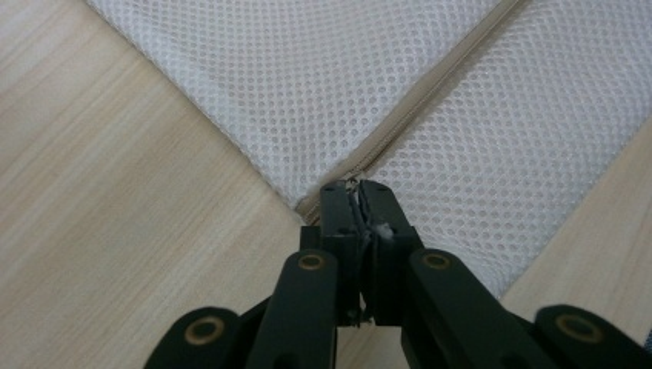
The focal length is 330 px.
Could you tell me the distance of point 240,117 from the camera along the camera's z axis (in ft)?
0.47

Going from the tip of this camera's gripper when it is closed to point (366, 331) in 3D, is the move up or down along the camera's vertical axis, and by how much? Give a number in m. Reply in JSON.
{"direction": "down", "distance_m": 0.047}

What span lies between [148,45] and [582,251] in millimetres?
208

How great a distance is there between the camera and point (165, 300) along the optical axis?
0.408ft

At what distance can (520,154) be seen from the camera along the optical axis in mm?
129

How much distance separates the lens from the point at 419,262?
7.1 cm

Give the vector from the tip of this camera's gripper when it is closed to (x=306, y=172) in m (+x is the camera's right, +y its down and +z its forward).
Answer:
(-0.017, -0.012, 0.008)

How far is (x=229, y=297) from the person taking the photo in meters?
0.12

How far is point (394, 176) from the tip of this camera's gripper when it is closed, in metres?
0.02

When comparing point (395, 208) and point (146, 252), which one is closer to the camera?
point (395, 208)

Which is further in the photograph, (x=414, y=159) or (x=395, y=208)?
(x=414, y=159)

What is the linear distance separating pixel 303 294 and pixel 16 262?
0.13 m

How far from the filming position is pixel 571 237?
0.452 feet

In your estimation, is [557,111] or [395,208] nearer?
[395,208]

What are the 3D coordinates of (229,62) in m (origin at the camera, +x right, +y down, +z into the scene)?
(-0.044, -0.056, 0.153)

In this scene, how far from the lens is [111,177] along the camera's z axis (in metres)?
0.14

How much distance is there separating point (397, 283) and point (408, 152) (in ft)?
0.21

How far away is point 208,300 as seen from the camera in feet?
0.41

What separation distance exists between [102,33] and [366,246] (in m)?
0.16

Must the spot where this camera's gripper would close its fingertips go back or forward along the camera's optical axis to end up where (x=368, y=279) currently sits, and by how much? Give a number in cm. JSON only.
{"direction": "back", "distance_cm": 3.0}

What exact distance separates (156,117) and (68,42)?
0.192 feet

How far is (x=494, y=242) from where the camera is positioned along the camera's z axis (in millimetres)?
117

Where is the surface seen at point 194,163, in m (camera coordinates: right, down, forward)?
(-0.054, -0.009, 0.137)

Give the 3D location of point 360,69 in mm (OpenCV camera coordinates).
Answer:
(15, -51, 148)
